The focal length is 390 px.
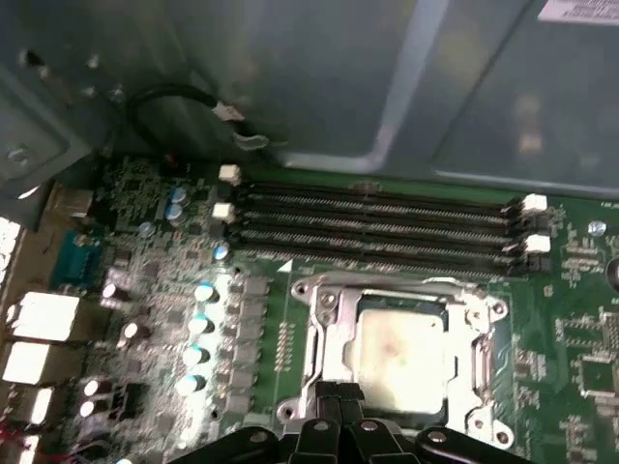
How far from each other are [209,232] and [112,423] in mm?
95

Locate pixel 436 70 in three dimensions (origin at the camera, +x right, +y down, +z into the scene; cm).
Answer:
(4.3, -5.7, 12.9)

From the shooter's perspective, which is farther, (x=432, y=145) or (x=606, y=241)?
(x=606, y=241)

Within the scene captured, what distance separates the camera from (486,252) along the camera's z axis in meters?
0.188

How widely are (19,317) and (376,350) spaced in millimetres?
149

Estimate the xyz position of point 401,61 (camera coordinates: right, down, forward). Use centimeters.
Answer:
(3.2, -6.0, 12.9)

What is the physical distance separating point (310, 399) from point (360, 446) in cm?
7.3

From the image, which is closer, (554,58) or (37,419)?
(554,58)

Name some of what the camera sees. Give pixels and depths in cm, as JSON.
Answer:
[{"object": "cpu cover", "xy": [481, 360], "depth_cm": 17.1}]

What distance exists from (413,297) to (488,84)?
9.5cm

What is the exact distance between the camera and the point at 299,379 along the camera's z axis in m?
0.174

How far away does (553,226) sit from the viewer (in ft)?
0.639

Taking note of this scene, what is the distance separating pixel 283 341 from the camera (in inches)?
7.04

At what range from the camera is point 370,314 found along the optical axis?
175mm

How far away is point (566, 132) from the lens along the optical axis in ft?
0.503

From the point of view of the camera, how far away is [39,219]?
6.47 inches

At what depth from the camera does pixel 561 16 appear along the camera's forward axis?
10.4cm

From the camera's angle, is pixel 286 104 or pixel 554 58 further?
pixel 286 104
